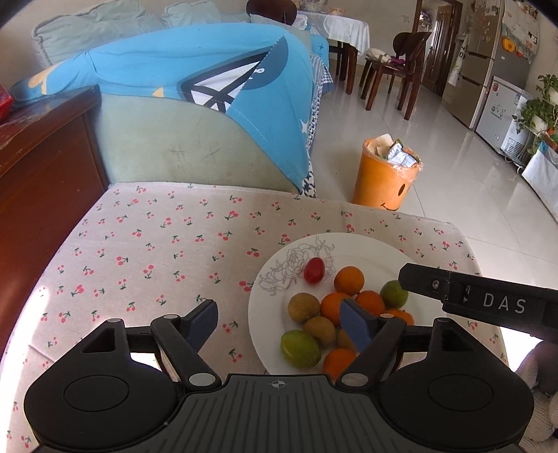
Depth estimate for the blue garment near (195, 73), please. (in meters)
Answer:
It's roughly 0.246 m from the lens.
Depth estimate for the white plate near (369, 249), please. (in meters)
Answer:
It's roughly 0.300 m from the lens.
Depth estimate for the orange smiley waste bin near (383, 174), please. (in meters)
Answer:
It's roughly 0.698 m from the lens.
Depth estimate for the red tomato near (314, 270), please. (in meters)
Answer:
It's roughly 0.264 m from the lens.
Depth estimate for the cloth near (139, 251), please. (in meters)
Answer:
It's roughly 0.282 m from the lens.
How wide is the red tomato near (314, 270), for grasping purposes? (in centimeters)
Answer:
Around 2.2 cm, I'd say.
